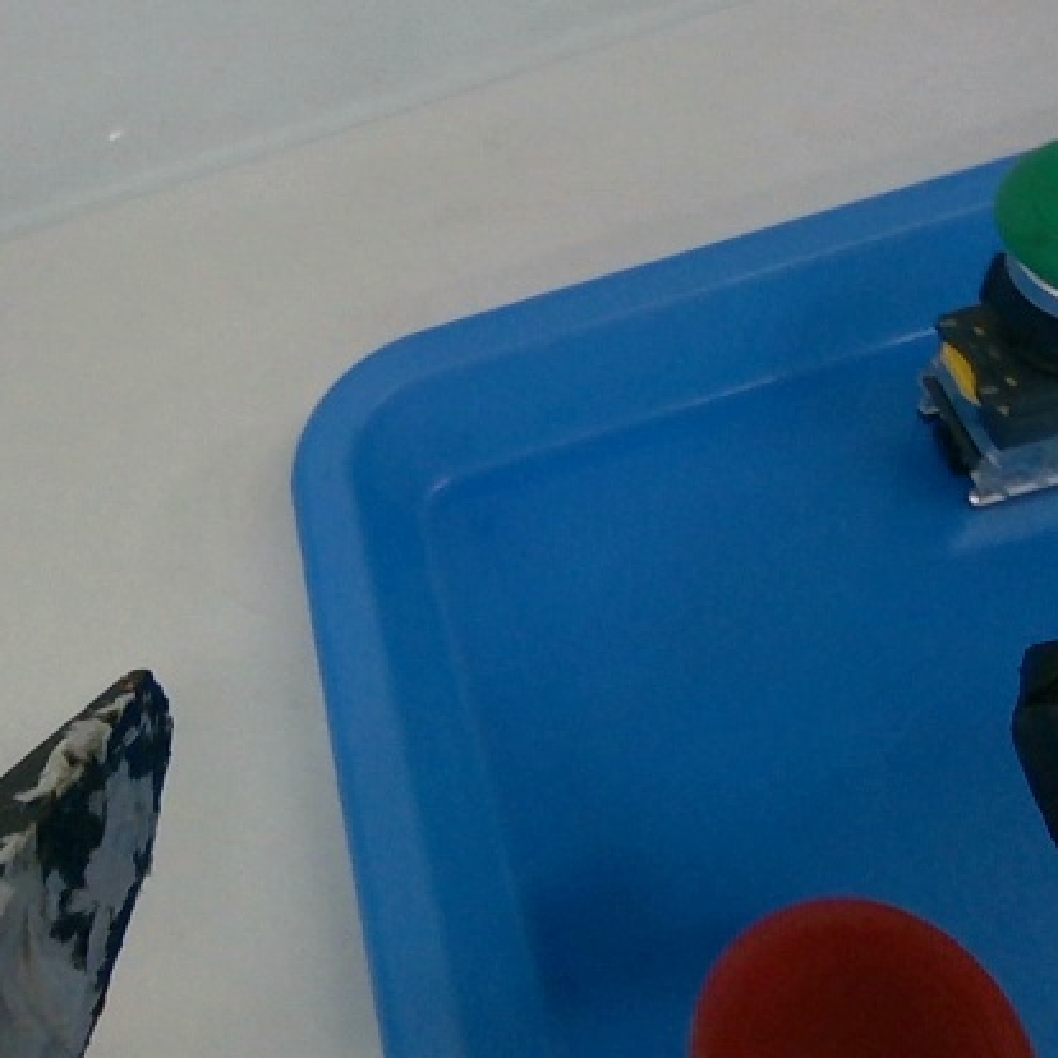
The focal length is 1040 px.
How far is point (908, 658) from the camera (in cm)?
20.9
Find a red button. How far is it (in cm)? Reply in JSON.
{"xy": [859, 987], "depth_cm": 11.3}
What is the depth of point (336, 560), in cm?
20.7
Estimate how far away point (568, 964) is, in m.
0.187
